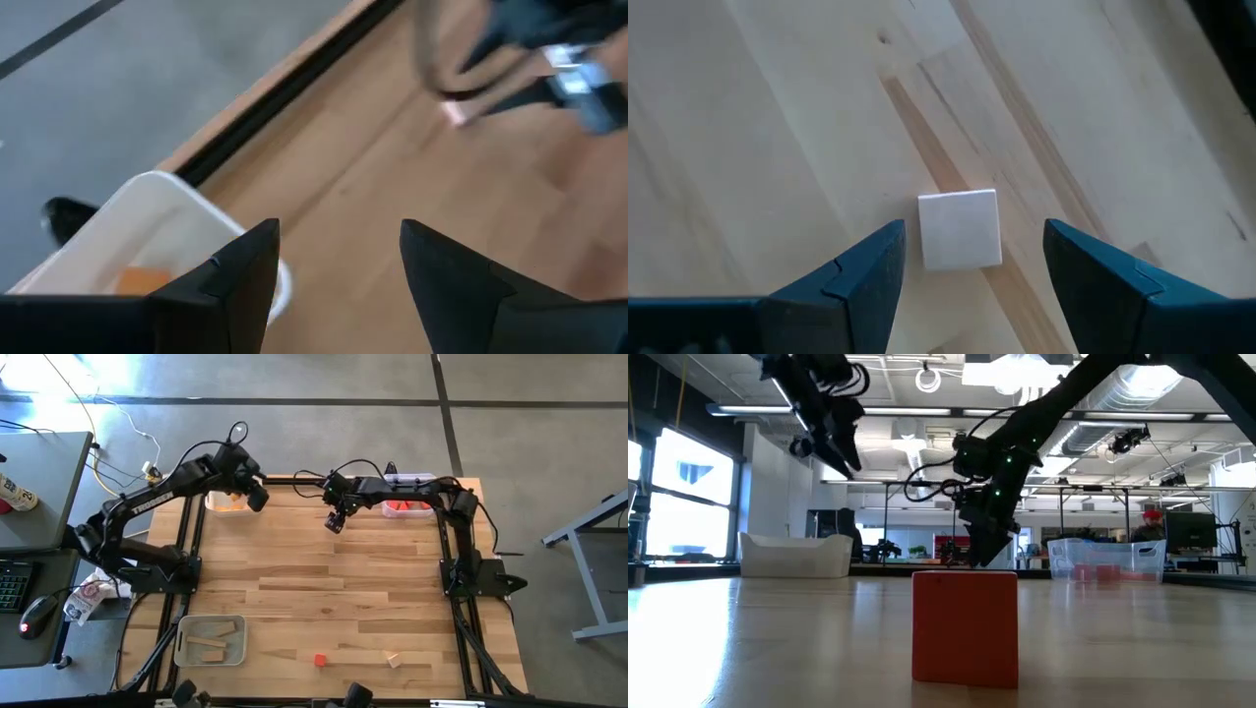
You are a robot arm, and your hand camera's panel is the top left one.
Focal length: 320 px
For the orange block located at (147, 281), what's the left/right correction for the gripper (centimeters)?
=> left 15.5 cm
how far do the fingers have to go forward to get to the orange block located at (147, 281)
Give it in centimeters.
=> 12.8 cm
